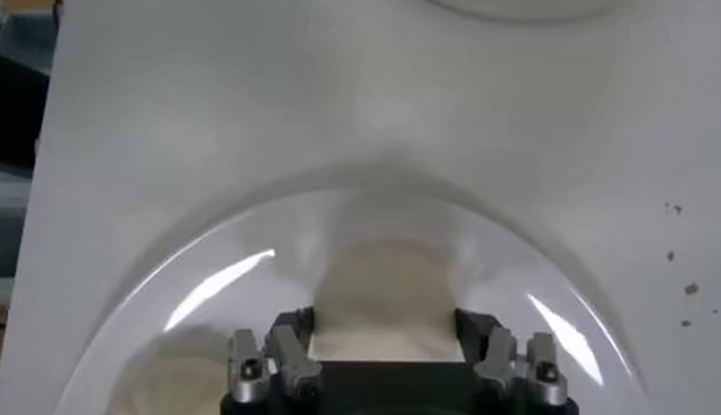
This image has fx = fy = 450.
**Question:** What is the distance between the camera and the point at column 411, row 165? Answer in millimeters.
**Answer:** The camera's distance to the point at column 411, row 165 comes out to 281 mm.

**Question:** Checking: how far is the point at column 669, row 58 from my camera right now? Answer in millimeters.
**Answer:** The camera sees the point at column 669, row 58 at a depth of 301 mm.

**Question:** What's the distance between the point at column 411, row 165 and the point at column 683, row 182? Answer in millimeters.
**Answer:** The point at column 411, row 165 and the point at column 683, row 182 are 175 mm apart.

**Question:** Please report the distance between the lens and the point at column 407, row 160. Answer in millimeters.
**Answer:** The camera sees the point at column 407, row 160 at a depth of 282 mm.

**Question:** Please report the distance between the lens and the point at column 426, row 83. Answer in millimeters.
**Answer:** The distance between the lens and the point at column 426, row 83 is 292 mm.

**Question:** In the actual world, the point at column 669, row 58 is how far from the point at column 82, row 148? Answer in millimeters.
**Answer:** As the crow flies, the point at column 669, row 58 to the point at column 82, row 148 is 389 mm.

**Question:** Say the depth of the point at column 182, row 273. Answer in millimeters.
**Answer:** Relative to the camera, the point at column 182, row 273 sits at a depth of 239 mm.

